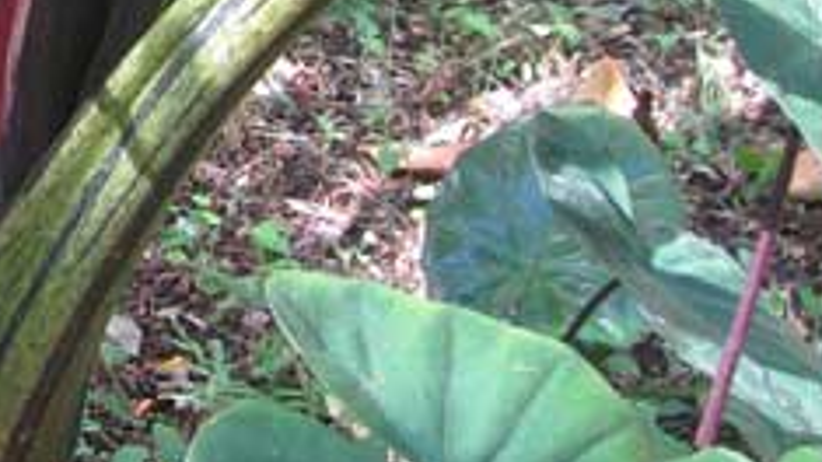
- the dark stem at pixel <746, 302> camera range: 1.46 m.
